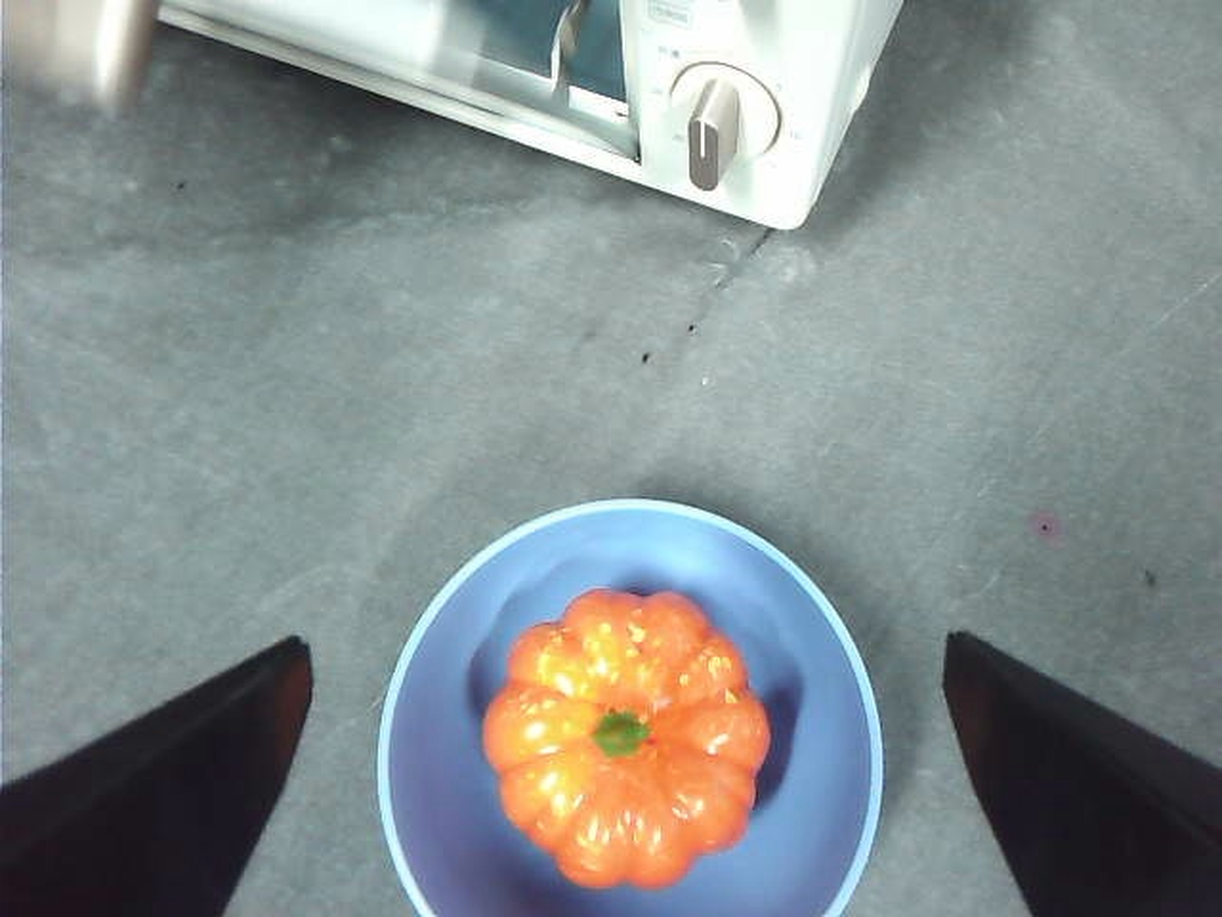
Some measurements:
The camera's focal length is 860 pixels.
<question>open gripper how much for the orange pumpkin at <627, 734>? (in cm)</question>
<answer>~7.7 centimeters</answer>
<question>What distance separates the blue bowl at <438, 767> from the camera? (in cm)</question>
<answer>~25.6 centimeters</answer>
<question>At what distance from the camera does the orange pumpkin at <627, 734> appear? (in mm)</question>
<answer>~228 millimeters</answer>
